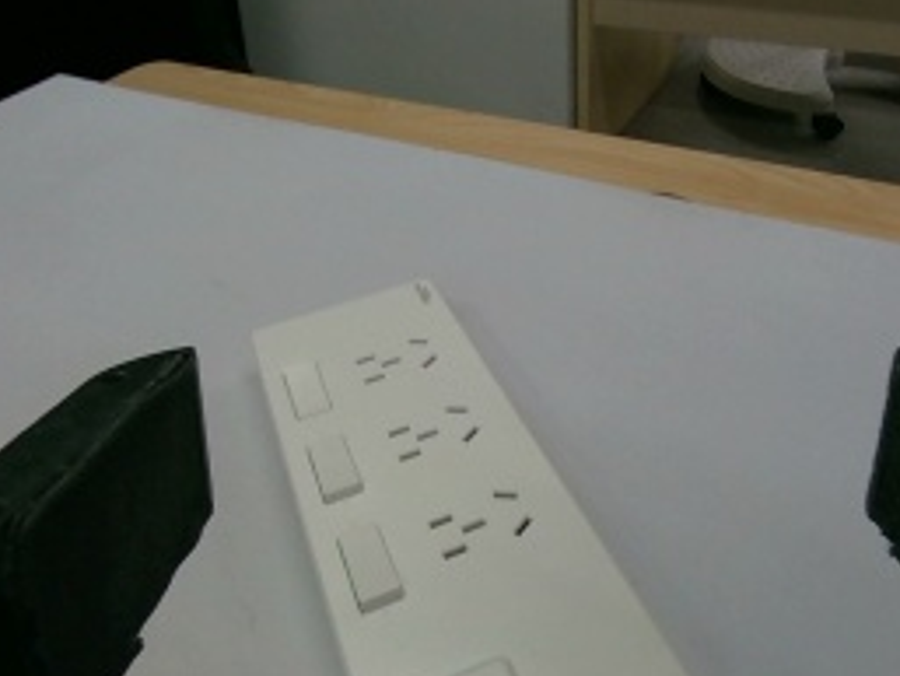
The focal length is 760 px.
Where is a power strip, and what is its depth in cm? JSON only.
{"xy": [509, 653], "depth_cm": 21.2}
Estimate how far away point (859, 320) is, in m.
0.341
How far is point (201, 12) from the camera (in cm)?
141.7
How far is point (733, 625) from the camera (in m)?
0.239
